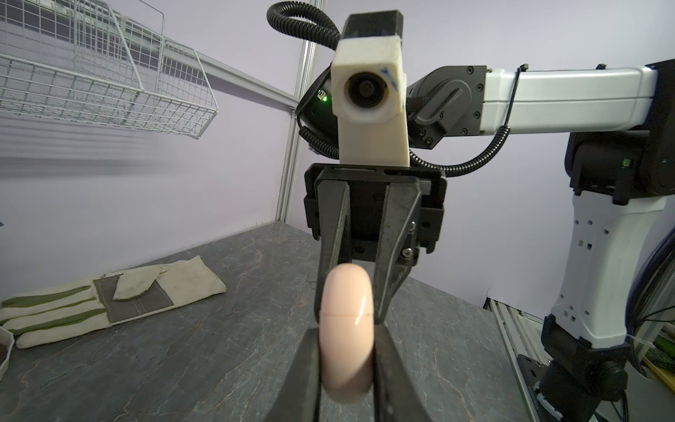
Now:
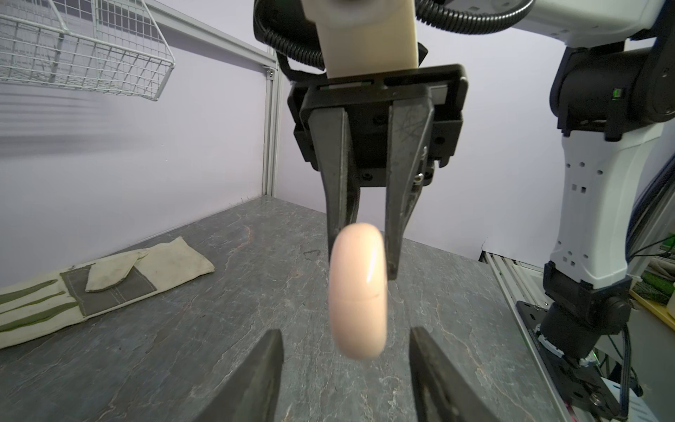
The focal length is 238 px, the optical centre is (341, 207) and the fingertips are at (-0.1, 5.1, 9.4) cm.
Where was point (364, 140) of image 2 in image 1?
[362, 212]
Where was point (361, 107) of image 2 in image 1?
[363, 184]
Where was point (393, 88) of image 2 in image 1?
[390, 176]
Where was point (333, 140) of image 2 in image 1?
[335, 205]
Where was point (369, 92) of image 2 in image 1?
[371, 175]
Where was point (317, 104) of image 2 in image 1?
[328, 177]
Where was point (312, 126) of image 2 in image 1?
[320, 191]
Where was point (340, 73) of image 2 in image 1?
[350, 161]
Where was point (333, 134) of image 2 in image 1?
[336, 200]
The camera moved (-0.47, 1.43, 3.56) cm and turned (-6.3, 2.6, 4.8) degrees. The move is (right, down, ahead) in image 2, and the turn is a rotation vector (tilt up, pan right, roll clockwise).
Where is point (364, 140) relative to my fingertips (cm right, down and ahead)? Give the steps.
Same point in image 1: (362, 212)
Lens distortion: small, but non-square pixels can throw off triangulation
Estimated depth ≈ 14.5 cm
Right of the camera ≈ 1.4 cm
Down from the camera ≈ -3.8 cm
From the fingertips = (right, down, depth) - fingertips = (1.4, -3.8, 14.5) - (-0.1, 5.1, 9.4) = (1.5, -8.9, 5.1) cm
Between the fingers? no
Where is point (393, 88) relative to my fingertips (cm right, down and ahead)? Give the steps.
Same point in image 1: (390, 176)
Lens distortion: small, but non-square pixels can throw off triangulation
Estimated depth ≈ 12.4 cm
Right of the camera ≈ 2.7 cm
Down from the camera ≈ -5.8 cm
From the fingertips = (right, down, depth) - fingertips = (2.7, -5.8, 12.4) - (-0.1, 5.1, 9.4) = (2.8, -10.9, 3.0) cm
Between the fingers? no
